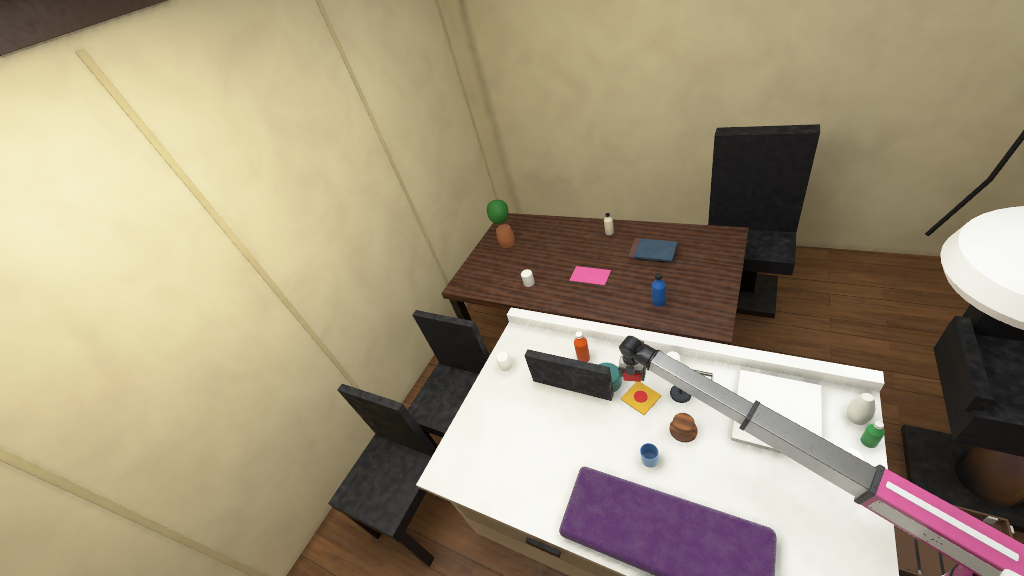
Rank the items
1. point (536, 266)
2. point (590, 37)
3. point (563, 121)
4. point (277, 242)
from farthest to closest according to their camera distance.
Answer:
point (563, 121) > point (590, 37) > point (536, 266) > point (277, 242)

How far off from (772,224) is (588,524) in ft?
7.347

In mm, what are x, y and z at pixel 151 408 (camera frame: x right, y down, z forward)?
(-1502, 502, 1830)

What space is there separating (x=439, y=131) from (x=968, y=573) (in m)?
3.347

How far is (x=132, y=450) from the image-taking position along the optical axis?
179.1 cm

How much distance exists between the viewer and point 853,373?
178.5 centimetres

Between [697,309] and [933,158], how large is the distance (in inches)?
75.20

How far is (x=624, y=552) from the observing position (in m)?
1.530

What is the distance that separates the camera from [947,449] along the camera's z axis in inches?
85.61

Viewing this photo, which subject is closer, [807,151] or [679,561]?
[679,561]

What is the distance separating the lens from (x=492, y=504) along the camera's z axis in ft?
5.929

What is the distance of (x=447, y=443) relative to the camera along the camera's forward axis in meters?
2.062

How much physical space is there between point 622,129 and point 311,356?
106.85 inches

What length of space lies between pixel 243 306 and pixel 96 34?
3.757 feet

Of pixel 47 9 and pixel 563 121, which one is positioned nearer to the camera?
pixel 47 9

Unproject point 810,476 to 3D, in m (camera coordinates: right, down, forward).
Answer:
(1.092, 0.690, 1.608)

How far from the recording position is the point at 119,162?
1.634m

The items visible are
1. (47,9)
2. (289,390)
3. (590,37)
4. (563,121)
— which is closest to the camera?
(47,9)

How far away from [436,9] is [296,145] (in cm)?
153.6

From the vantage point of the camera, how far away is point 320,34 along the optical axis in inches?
89.91

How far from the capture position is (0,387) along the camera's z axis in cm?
144.1

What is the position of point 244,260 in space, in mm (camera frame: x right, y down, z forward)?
(-1273, -131, 2090)

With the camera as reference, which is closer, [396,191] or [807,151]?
[807,151]
